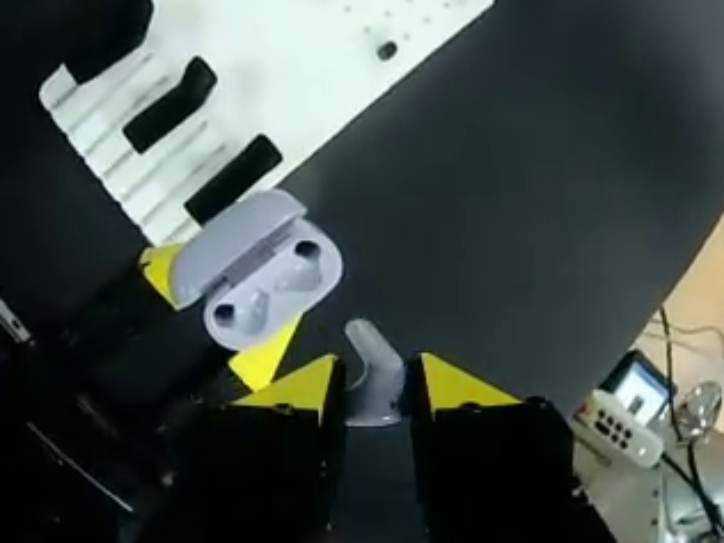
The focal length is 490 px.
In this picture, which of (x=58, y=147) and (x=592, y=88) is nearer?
(x=58, y=147)

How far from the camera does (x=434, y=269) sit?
0.346m

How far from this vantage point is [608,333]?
1.305ft

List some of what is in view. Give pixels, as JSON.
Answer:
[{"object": "small grey earbud", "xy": [370, 353]}]

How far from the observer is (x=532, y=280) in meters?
0.366

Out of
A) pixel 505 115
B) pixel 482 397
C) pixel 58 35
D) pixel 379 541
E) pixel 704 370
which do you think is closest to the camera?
pixel 482 397

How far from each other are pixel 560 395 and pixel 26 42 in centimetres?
50.9

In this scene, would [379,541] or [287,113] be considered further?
[379,541]

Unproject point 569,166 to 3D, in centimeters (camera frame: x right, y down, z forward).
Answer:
(16.4, -8.0, 35.2)

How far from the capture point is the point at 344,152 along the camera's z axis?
1.026 feet

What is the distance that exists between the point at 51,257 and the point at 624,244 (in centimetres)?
45.3

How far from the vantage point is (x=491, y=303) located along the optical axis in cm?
36.2

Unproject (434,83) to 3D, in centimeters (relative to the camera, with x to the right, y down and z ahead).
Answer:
(4.9, -12.9, 31.5)

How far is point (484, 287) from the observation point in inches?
14.09

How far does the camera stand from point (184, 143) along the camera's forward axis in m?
0.284

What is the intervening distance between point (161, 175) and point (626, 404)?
99.7 cm

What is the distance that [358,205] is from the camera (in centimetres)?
32.3

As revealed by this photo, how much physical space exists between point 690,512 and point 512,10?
56.6 cm
